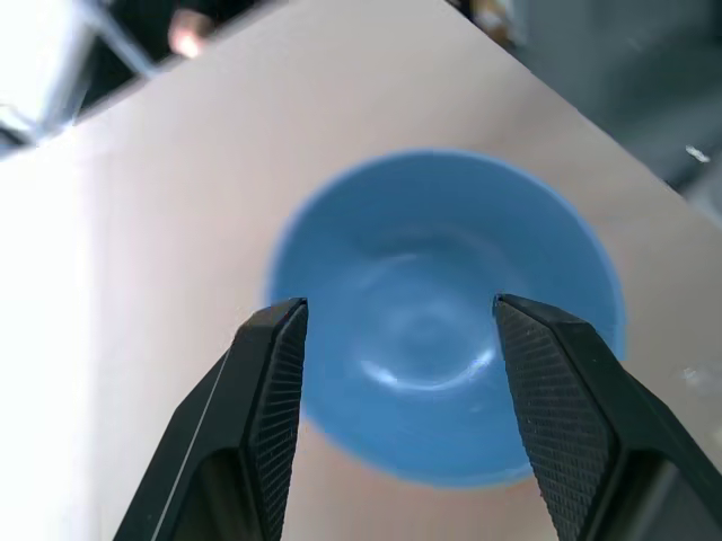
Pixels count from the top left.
Q1. Order the surface at <660, 182> and the surface at <513, 365> by distance to the camera: which is closest?
[1] the surface at <513, 365>
[2] the surface at <660, 182>
A1. [1]

Q2. how much behind the surface at <221, 364> is the surface at <433, 281>
[1] 44 mm
[2] 99 mm
[3] 149 mm
[4] 66 mm
A2. [3]

Q3. How far is the surface at <125, 365> from me, looking through this camera?
[1] 55 mm
[2] 99 mm
[3] 177 mm
[4] 315 mm
A3. [4]

Q4. The surface at <252, 398> or the surface at <352, 287>, which one's closer?
[1] the surface at <352, 287>
[2] the surface at <252, 398>
A4. [2]

